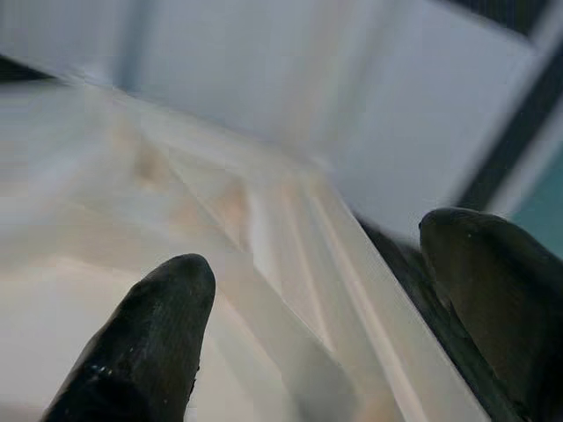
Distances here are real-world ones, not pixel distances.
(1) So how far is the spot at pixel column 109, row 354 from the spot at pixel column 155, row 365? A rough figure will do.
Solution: 8 mm.
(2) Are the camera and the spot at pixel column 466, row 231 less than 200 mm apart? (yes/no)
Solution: Yes.
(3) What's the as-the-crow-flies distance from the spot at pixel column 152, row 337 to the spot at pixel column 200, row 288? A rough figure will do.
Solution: 26 mm.
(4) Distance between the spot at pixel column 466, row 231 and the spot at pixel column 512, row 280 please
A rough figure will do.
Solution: 16 mm.
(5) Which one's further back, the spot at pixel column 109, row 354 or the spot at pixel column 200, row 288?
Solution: The spot at pixel column 200, row 288.
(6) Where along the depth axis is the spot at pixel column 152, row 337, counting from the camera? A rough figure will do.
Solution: 66 mm.
